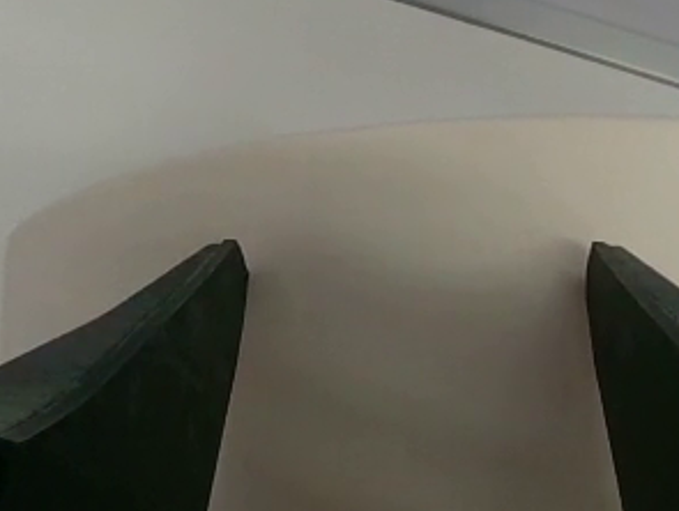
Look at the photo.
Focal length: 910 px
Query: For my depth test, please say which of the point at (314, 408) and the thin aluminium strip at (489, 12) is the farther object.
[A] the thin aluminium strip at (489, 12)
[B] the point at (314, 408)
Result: [A]
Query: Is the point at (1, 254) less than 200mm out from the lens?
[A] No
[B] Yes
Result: [A]
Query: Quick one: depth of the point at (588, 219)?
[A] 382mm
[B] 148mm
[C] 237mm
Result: [B]
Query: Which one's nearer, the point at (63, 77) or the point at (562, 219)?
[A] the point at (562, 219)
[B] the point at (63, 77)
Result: [A]
